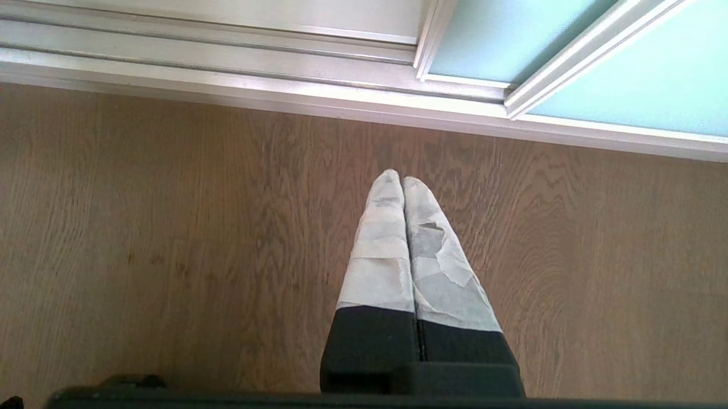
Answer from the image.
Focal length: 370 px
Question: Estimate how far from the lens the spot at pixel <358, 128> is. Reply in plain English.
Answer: About 612 mm from the camera.

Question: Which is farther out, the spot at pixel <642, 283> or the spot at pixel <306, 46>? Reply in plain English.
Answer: It's the spot at pixel <642, 283>.

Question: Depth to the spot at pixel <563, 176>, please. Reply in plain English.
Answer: It's about 625 mm away.

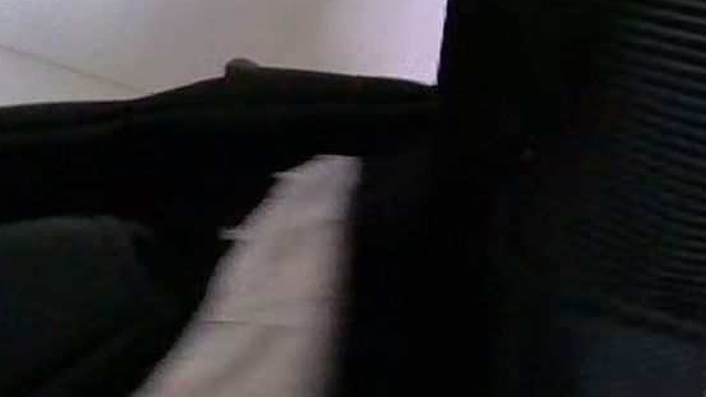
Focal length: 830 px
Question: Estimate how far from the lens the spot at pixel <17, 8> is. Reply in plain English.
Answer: About 534 mm from the camera.

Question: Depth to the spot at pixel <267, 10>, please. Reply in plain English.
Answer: It's about 518 mm away.

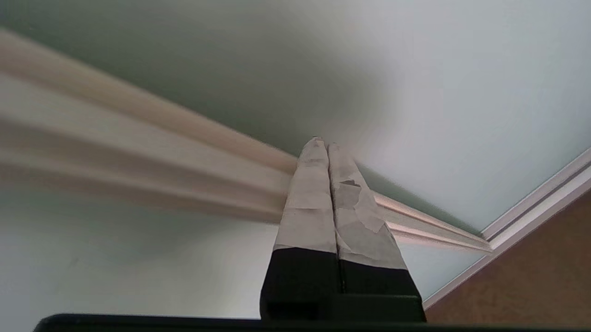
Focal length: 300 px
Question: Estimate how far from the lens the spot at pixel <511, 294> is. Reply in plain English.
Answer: About 710 mm from the camera.

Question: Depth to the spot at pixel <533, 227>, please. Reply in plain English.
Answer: It's about 685 mm away.

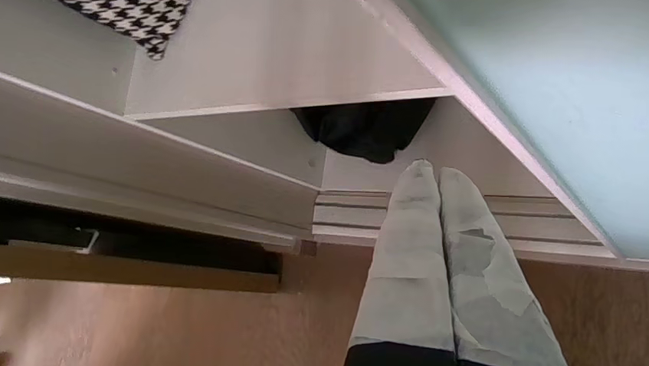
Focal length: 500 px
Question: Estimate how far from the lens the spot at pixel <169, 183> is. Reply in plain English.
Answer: About 809 mm from the camera.

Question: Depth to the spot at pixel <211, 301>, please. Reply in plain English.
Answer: It's about 1295 mm away.

